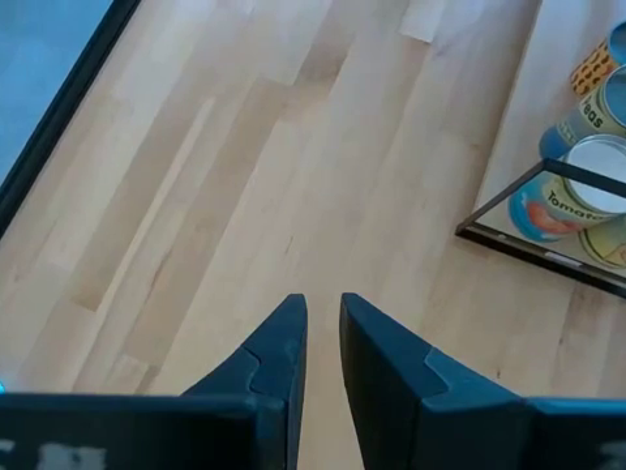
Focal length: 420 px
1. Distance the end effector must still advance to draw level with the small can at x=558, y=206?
The small can at x=558, y=206: 0.249 meters.
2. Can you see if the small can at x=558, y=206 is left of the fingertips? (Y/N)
N
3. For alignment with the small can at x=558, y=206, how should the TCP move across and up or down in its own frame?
You'd move 0.226 meters to the right and 0.040 meters down.
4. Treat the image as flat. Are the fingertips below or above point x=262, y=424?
In the image, the fingertips are above point x=262, y=424.
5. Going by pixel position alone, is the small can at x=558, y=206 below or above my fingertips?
The small can at x=558, y=206 appears above the fingertips in the photo.
